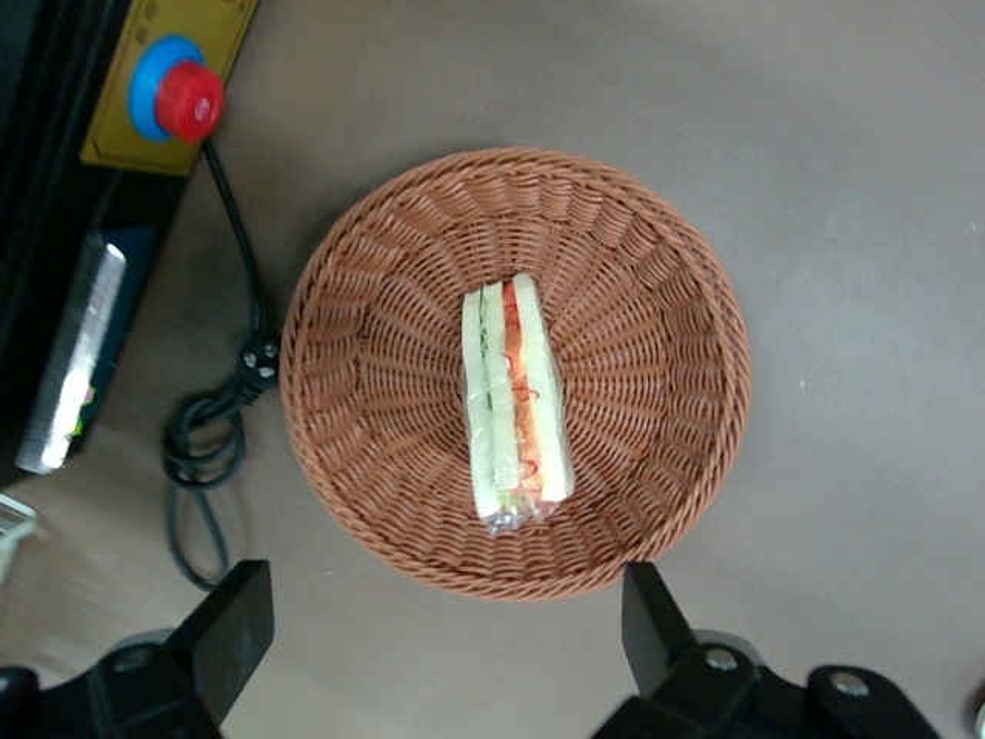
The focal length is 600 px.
> Which way, left or right in the image, would the sandwich be shoved if the red button seen at [170, 93] were pushed straight into it?
A) left B) right
B)
> A person stands in front of the camera, facing it. Which of their hands, right or left, is nearer to the red button seen at [170, 93]?
A) right B) left
A)
